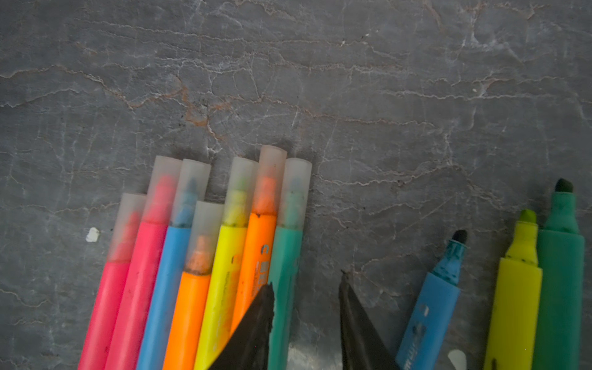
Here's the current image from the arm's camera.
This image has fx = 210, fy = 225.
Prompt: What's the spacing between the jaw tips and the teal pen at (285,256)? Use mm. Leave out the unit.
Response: 20

